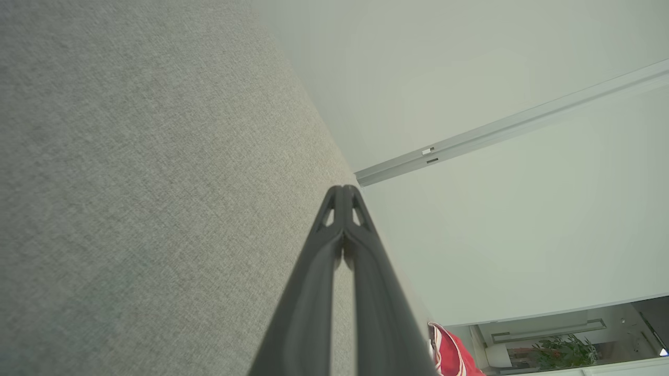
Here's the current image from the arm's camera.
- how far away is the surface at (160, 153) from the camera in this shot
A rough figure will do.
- About 6 inches
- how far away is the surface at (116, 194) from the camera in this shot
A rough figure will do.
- About 5 inches
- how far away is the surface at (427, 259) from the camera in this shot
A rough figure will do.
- About 36 inches
